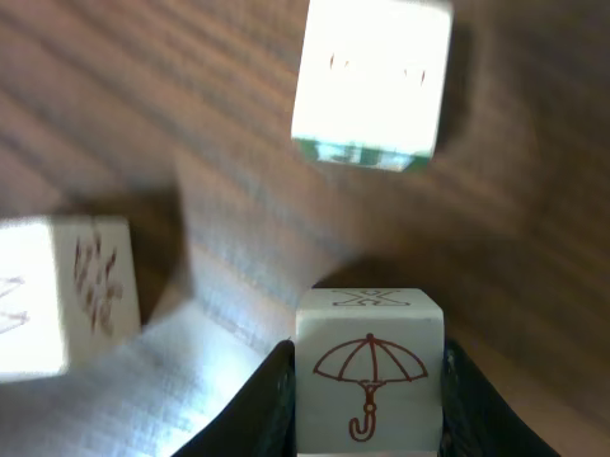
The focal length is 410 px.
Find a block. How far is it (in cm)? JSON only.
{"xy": [48, 290], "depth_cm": 8.1}
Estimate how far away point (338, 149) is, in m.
0.091
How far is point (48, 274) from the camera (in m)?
0.081
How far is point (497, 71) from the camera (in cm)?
11.3
